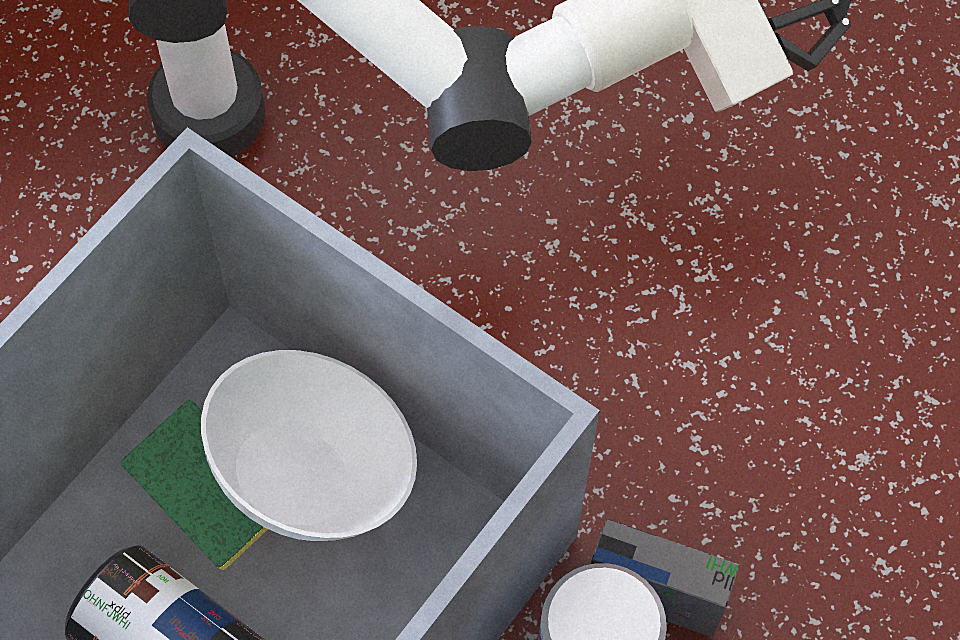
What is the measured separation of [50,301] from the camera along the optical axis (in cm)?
107.5

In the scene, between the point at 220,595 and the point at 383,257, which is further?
the point at 383,257

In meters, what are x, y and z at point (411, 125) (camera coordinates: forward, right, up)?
(1.374, -0.050, 0.142)

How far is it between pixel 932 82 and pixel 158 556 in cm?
65.8

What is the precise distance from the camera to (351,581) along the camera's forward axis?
1.225m

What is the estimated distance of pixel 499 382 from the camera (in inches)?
42.53

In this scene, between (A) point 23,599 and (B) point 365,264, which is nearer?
(B) point 365,264

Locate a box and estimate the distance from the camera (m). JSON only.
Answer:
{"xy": [672, 574], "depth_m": 1.161}

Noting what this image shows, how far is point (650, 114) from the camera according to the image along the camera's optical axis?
138.0 cm

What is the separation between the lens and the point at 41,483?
121.2 centimetres

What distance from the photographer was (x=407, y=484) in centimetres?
114.0

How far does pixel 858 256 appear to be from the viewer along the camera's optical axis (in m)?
1.333

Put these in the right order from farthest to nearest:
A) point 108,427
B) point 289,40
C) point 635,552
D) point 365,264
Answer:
point 289,40
point 108,427
point 635,552
point 365,264

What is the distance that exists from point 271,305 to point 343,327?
3.20 inches

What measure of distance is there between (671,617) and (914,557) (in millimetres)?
169

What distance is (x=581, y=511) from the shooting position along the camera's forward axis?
1.197 meters

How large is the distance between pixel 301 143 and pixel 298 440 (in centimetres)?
27.8

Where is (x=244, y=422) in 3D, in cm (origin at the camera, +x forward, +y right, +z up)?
(116.3, -14.5, -6.3)
